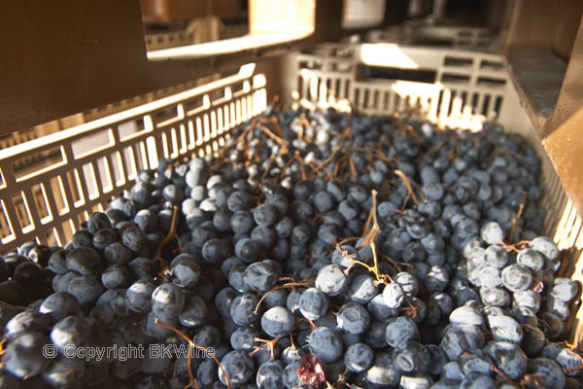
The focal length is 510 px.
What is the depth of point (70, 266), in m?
0.19
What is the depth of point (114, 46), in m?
0.19
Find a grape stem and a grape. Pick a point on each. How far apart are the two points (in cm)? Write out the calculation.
Grape stem: at (282, 287), depth ≈ 19.8 cm
Grape: at (26, 355), depth ≈ 15.5 cm
Gap across the image ≈ 7.9 cm
Depth gap = 19.8 − 15.5 = 4.3 cm
Total distance = √(gap across the image² + depth gap²) = √(7.9² + 4.3²) = 9.0 cm
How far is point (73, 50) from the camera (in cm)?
17.2
